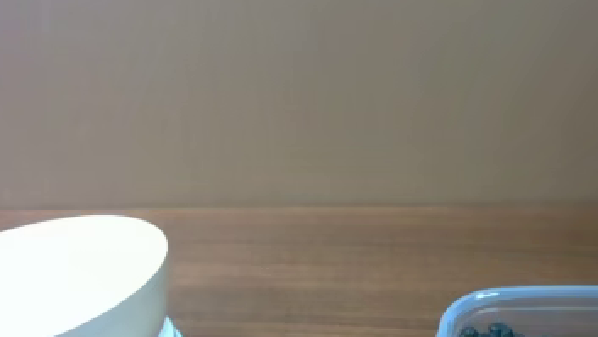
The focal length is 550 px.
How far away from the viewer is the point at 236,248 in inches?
22.71

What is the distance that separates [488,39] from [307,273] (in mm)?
292

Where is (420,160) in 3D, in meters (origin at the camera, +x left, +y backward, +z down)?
(-0.137, -0.603, -0.009)

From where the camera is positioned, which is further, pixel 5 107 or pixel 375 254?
pixel 5 107

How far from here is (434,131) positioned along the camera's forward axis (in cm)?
58.8

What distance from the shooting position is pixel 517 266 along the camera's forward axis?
0.46 m

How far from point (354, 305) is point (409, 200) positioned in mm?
209

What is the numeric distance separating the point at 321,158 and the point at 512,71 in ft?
0.76

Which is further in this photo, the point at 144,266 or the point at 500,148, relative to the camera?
the point at 500,148

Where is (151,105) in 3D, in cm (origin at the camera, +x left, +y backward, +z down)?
(16.5, -67.5, -7.0)

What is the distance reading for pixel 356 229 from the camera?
577 mm

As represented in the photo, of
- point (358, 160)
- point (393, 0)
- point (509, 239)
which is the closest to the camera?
point (509, 239)

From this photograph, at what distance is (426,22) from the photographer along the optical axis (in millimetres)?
551

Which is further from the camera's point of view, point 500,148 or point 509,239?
point 500,148

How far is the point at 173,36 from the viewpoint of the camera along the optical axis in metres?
0.64

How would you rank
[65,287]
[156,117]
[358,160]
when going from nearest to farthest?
1. [65,287]
2. [358,160]
3. [156,117]

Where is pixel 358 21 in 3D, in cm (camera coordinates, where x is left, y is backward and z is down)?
(-6.3, -57.2, -14.9)

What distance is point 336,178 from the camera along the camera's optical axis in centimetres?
64.1

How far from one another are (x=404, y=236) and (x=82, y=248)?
29.1 centimetres

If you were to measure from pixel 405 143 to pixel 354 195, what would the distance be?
3.49 inches

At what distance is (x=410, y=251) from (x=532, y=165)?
0.18 metres

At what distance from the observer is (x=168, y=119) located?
674 millimetres

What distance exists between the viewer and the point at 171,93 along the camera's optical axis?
0.66 meters
